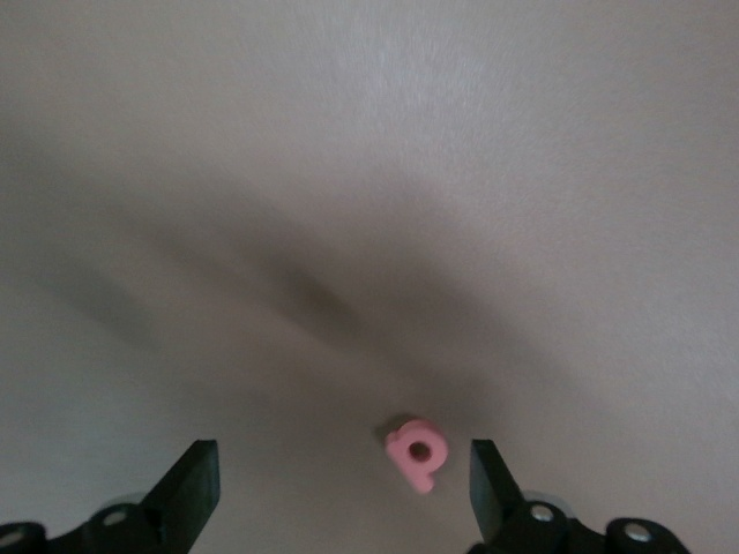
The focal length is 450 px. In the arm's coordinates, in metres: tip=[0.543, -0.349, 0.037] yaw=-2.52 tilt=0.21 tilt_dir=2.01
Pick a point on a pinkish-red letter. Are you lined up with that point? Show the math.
Pinkish-red letter: at (415, 454)
Where the gripper would land: (354, 389)
Offset right in the picture ~ 0.028 m
Offset up in the picture ~ -0.033 m
Picture right, in the arm's axes = (cos(yaw), sin(yaw)) = (cos(-2.52), sin(-2.52)) = (-0.813, -0.582)
Picture up, in the arm's axes = (-sin(yaw), cos(yaw)) = (0.582, -0.813)
Move = offset right * picture right + offset up * picture up = 0.028 * (-0.813, -0.582) + (-0.033) * (0.582, -0.813) = (-0.042, 0.011) m
Target = tip + move = (0.543, -0.349) + (-0.042, 0.011) = (0.501, -0.338) m
Distance to move = sqrt((-0.042)**2 + 0.011**2) = 0.043 m
Lined up (within 0.02 m)? 0.043 >= 0.02, so no
